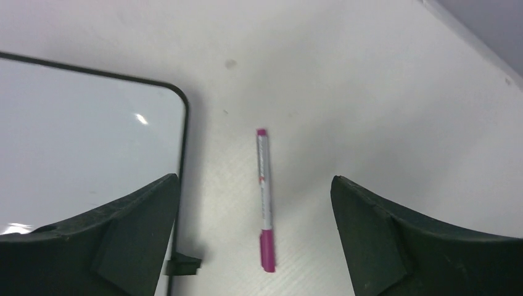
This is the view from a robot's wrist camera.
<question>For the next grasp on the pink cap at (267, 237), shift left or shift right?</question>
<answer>right</answer>
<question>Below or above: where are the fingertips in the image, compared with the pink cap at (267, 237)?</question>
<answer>above</answer>
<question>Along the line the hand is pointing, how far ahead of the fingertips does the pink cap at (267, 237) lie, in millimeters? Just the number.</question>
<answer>21</answer>
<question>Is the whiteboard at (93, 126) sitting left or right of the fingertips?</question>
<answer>left</answer>
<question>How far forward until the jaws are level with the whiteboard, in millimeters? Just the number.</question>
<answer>78</answer>
